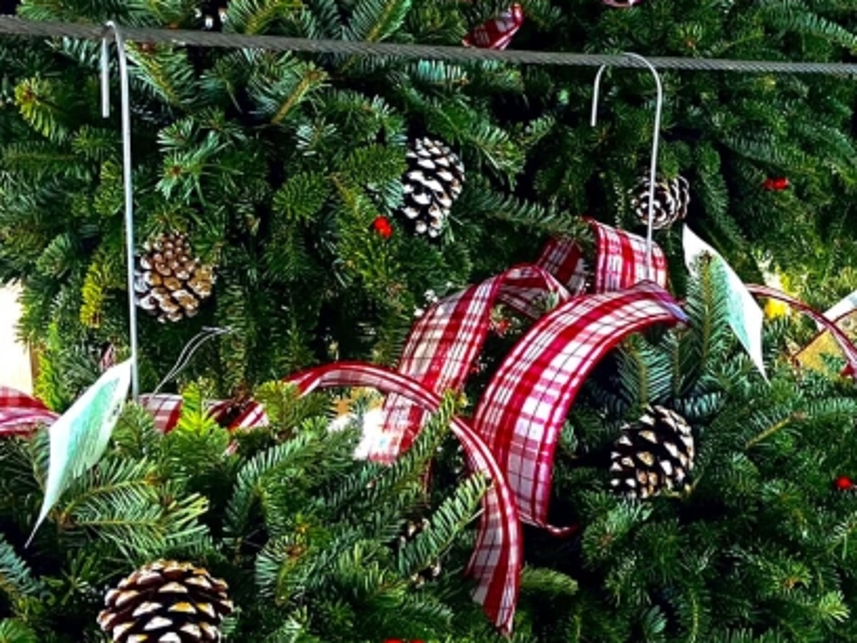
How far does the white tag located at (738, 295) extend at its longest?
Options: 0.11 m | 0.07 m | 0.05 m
0.11 m
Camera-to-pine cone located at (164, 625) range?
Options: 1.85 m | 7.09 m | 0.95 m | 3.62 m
0.95 m
